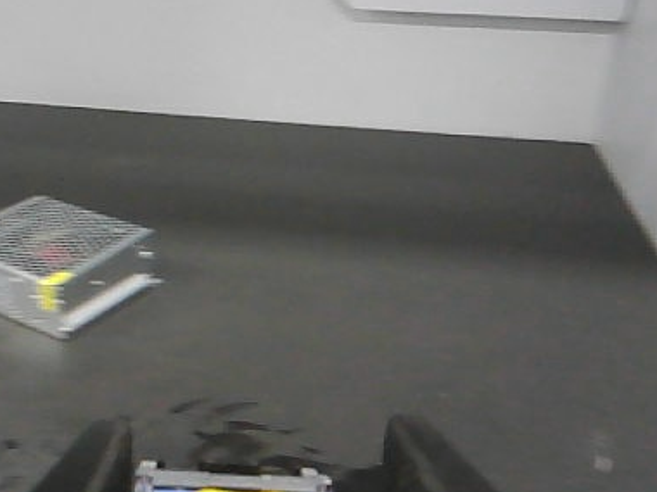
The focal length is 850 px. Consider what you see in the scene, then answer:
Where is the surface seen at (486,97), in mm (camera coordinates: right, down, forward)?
(166, -157, 933)

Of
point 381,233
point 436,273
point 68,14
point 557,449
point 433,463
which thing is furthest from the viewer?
point 68,14

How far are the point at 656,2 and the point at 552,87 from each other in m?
0.160

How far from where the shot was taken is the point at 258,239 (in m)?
0.683

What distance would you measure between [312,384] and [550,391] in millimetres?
140

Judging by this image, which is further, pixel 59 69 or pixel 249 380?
pixel 59 69

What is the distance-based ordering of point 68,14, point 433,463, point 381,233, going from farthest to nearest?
point 68,14
point 381,233
point 433,463

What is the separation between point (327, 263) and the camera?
65.3 cm

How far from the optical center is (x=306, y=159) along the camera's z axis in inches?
33.64

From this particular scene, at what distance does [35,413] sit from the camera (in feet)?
1.517

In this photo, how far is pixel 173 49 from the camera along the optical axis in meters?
0.927

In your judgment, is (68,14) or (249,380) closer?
(249,380)

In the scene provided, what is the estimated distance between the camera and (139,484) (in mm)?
111

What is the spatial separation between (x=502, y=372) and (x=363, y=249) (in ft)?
0.596

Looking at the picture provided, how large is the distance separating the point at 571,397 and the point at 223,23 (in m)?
0.572

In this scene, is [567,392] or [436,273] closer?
[567,392]

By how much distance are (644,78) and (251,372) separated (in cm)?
47.8

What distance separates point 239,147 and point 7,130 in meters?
0.246

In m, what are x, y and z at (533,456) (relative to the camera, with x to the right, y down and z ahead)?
(0.108, 0.112, 0.463)

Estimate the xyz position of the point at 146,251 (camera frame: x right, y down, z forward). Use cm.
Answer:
(-12.8, 0.4, 59.4)

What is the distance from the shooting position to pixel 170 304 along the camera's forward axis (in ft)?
1.907

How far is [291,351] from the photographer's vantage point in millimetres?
539

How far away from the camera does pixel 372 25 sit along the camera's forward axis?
0.901m
